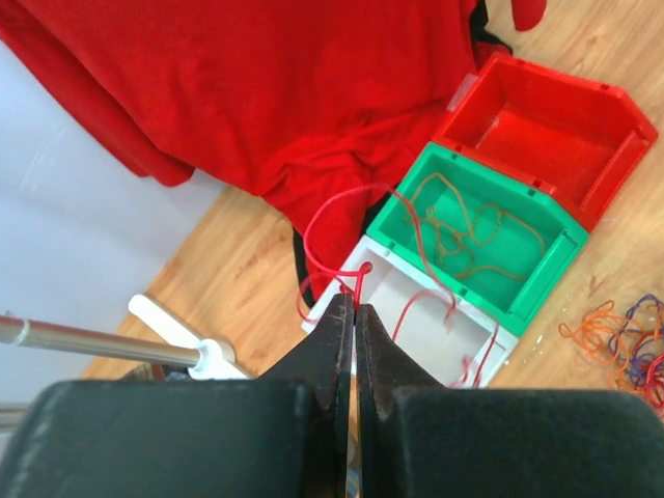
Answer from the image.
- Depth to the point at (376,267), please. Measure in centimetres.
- Its depth is about 49.6 cm.
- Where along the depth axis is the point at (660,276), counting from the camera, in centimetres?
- The depth is 40.1 cm.
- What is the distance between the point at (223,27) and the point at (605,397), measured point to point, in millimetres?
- The distance is about 488 mm.
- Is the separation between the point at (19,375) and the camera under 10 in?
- No
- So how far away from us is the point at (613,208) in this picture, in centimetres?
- It's 43.9 cm away.
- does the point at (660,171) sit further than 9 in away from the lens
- Yes
